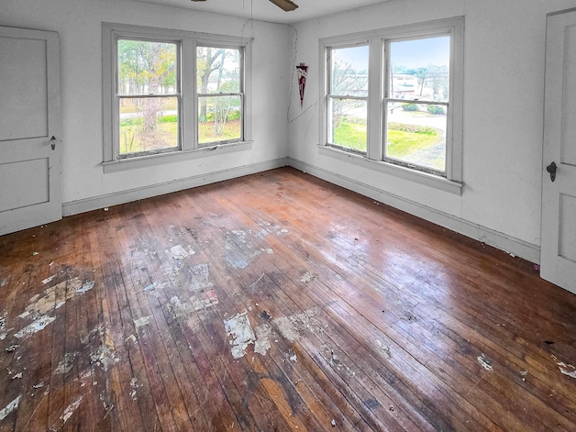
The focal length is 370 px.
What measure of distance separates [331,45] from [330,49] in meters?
0.13

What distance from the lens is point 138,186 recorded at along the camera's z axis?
5.27 metres

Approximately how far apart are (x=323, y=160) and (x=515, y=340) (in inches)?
172

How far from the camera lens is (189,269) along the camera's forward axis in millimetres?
3360

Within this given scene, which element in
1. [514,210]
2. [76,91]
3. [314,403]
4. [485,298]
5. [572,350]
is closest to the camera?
[314,403]

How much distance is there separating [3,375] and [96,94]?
3595 millimetres

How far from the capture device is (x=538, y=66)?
124 inches

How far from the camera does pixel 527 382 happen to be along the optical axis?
2030 millimetres

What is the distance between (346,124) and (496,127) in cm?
255

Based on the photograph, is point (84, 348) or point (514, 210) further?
point (514, 210)

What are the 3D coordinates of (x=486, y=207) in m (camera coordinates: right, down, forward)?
(2.05, -0.09, 3.81)

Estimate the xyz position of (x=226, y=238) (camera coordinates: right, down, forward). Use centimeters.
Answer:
(-68, 24, 404)

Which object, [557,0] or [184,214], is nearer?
[557,0]

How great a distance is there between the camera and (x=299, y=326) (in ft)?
8.33

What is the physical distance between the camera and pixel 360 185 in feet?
18.3

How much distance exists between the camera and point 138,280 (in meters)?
3.15

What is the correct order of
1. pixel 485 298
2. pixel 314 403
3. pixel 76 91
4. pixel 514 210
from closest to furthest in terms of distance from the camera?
1. pixel 314 403
2. pixel 485 298
3. pixel 514 210
4. pixel 76 91

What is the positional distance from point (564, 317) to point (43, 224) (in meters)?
5.17

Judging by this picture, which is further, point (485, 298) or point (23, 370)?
point (485, 298)

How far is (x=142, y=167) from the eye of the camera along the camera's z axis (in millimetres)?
5243

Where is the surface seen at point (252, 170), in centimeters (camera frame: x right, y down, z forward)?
(-64, -83, 667)

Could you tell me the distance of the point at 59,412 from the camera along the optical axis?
1841mm

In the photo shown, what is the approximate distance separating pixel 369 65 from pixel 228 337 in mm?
4160
